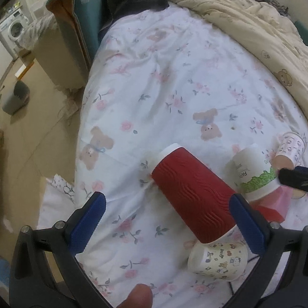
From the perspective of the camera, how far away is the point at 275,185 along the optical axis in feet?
0.519

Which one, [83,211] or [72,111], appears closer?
[83,211]

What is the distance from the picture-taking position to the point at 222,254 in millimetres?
145

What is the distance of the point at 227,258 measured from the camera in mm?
140

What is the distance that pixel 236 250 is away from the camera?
5.83 inches

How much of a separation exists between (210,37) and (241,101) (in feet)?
0.818

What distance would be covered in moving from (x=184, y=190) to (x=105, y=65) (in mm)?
290

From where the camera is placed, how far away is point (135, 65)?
26.7 cm

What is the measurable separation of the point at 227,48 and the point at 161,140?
1.223 feet

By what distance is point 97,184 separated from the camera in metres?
0.198

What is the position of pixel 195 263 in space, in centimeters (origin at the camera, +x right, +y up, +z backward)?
(5.2, -14.9, -15.1)

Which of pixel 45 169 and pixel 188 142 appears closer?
pixel 188 142

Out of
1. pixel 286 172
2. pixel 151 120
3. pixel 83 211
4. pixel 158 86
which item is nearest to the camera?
pixel 83 211

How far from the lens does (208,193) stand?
0.154m

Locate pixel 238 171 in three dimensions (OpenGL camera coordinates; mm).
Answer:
(139, -30, -211)

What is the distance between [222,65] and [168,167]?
0.313 meters

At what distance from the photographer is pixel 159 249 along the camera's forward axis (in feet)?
0.611
